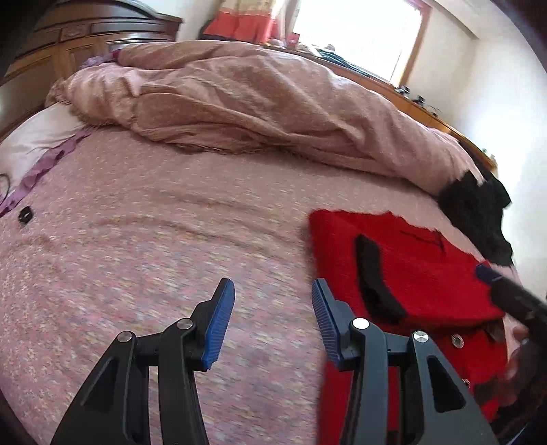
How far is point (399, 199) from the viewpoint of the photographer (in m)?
0.400

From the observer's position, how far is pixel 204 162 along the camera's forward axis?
325mm

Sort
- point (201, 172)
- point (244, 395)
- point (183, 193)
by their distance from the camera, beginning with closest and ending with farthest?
point (244, 395), point (183, 193), point (201, 172)

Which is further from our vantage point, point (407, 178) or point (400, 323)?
point (407, 178)

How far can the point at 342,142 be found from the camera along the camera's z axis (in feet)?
1.185

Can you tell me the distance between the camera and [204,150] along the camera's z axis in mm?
346

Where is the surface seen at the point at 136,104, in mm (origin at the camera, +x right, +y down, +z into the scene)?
(-303, -275, 329)

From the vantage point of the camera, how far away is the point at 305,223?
278 millimetres

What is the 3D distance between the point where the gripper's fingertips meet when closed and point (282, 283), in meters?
0.079

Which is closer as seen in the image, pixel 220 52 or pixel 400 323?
pixel 400 323

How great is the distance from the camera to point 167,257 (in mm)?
193

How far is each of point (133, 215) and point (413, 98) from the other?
2.885 meters

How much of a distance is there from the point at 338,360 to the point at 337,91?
0.430 metres

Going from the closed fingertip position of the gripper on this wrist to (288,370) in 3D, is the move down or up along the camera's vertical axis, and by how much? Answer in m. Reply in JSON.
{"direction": "down", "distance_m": 0.079}

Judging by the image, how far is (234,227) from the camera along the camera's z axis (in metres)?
0.244

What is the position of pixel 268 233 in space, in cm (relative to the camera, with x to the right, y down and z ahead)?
(-0.5, 0.5, 25.0)

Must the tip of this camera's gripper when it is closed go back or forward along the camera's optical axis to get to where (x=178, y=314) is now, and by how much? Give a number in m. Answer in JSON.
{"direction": "forward", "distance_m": 0.026}

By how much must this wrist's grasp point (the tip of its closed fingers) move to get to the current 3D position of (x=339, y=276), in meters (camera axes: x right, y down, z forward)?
(0.064, 0.010, 0.060)

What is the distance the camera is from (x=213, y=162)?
33.0 centimetres

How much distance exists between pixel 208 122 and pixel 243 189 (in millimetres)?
156

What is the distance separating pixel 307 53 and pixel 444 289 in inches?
85.72

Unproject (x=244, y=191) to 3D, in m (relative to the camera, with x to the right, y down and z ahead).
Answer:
(-0.041, -0.054, 0.294)

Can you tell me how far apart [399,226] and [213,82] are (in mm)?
422

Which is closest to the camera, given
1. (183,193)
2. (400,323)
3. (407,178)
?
(400,323)

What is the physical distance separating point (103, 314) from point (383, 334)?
205 millimetres

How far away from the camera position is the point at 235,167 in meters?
0.333

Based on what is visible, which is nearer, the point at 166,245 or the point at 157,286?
the point at 157,286
